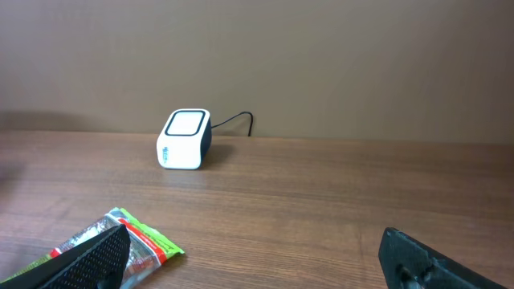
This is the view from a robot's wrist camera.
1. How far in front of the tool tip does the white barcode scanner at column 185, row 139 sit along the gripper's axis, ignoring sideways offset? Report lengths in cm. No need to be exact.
38 cm
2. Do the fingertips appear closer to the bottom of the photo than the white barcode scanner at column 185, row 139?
yes
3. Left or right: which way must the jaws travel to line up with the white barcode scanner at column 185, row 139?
left
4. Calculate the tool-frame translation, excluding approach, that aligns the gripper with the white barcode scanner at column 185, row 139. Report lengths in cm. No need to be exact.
14 cm to the left; 13 cm down
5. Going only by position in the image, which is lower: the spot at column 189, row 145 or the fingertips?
the fingertips
